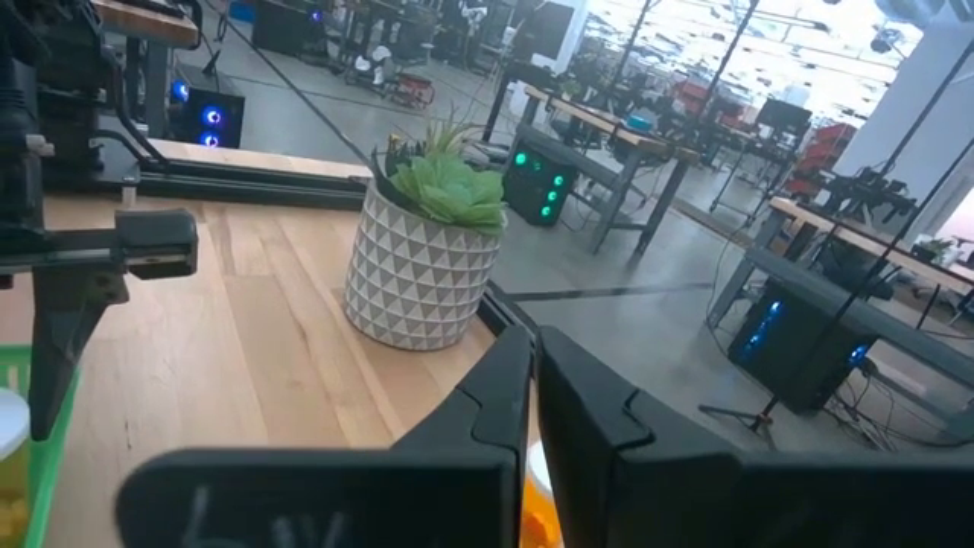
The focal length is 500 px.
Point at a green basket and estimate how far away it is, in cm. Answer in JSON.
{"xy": [41, 457], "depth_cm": 21.5}
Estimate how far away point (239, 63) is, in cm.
401.7
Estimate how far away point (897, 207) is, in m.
2.747
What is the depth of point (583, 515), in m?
0.074
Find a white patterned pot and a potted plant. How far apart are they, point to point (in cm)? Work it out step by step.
White patterned pot: at (420, 265), depth ≈ 41.1 cm
Potted plant: at (434, 221), depth ≈ 40.1 cm
Gap across the image ≈ 3.8 cm
Depth gap = 41.1 - 40.1 = 1.0 cm
Straight-line distance = sqrt(gap across the image^2 + depth gap^2) = sqrt(3.8^2 + 1.0^2) = 3.9 cm
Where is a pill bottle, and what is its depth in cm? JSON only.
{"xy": [539, 515], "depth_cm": 31.8}
